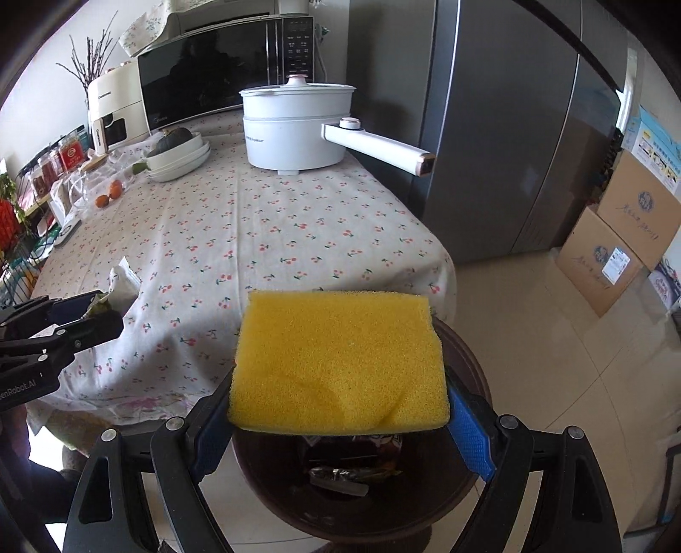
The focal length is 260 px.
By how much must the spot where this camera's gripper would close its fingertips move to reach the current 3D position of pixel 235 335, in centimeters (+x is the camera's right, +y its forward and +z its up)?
(-11.4, 13.0, -0.2)

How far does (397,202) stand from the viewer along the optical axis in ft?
1.315

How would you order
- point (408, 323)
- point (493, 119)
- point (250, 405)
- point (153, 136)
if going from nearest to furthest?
point (250, 405) < point (408, 323) < point (493, 119) < point (153, 136)

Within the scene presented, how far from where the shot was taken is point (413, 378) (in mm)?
93

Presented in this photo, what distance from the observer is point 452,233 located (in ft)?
1.926

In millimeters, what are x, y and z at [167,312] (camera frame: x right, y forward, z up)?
(-186, 234, -14)

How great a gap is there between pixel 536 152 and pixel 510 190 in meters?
0.138

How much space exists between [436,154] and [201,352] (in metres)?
0.497

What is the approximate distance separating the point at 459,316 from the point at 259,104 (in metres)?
0.657

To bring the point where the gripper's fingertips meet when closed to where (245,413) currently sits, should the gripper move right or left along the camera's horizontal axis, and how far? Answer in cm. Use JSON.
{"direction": "left", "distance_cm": 3.6}

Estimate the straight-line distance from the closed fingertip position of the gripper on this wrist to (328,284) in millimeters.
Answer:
153

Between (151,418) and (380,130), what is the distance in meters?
0.823

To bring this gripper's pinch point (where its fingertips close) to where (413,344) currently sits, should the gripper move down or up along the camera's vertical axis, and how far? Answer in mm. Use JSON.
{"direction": "up", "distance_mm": 18}

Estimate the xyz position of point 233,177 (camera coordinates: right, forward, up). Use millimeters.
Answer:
(-219, 456, 247)

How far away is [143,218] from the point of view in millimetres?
378

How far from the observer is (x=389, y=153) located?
1.100ft

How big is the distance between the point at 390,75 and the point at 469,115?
25.1 centimetres

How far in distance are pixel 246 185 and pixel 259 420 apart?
455 mm

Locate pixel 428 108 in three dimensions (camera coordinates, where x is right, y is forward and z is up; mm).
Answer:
(166, 385, 366)

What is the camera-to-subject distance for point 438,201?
1.655ft

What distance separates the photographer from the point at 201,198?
400 millimetres

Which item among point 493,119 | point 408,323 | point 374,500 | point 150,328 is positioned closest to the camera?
point 408,323

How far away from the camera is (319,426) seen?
0.082 meters

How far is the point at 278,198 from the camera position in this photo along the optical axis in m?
0.395

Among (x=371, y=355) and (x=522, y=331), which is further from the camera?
(x=522, y=331)

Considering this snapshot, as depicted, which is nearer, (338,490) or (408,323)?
(408,323)

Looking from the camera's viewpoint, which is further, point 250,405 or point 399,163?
point 399,163
